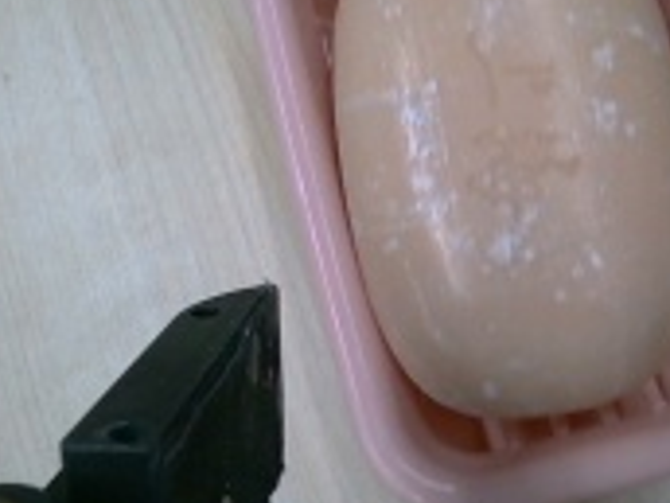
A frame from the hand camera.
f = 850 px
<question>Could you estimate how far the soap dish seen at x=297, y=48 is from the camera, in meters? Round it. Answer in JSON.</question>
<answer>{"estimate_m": 0.15}</answer>
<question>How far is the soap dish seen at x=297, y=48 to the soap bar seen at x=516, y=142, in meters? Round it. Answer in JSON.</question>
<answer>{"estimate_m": 0.04}</answer>
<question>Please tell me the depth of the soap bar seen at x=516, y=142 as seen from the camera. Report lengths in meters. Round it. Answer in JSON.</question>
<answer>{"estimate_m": 0.13}</answer>
